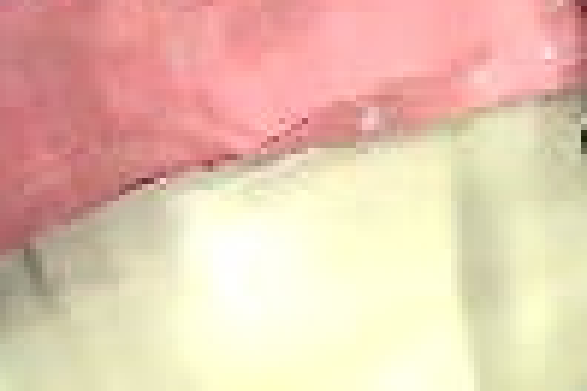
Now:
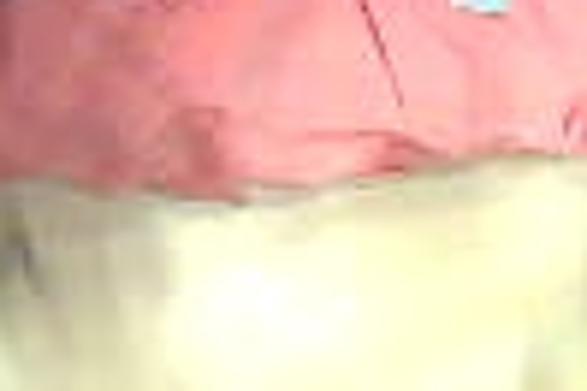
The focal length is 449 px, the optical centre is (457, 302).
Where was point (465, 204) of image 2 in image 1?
[390, 184]
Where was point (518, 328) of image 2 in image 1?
[474, 319]
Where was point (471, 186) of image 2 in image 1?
[396, 163]
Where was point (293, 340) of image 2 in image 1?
[189, 356]
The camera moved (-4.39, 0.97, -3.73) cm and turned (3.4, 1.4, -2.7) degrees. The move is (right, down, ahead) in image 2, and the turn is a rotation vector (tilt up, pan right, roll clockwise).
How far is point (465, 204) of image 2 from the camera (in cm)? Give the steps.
Same point in image 1: (390, 184)
Lens distortion: small
With the camera's turn undone = (390, 184) rotated by (-3.4, -1.4, 2.7) degrees = (385, 208)
Parallax in x = 385 − 465 = -80 px
Pixels from centre = 385 − 457 = -72 px
Depth = (focal length × move right − pixels from centre × move ahead) / parallax = (449 × (-4.39) − (-72) × (-3.73)) / (-80) = (-1971.11 − 268.56) / (-80) = -2239.67 / (-80) = 28.0 cm
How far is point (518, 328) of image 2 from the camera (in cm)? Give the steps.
Same point in image 1: (474, 319)
Lens distortion: small
With the camera's turn undone = (474, 319) rotated by (-3.4, -1.4, 2.7) degrees = (462, 346)
Parallax in x = 462 − 518 = -56 px
Pixels from centre = 462 − 457 = 5 px
Depth = (focal length × move right − pixels from centre × move ahead) / parallax = (449 × (-4.39) − 5 × (-3.73)) / (-56) = (-1971.11 − (-18.65)) / (-56) = -1952.46 / (-56) = 34.9 cm
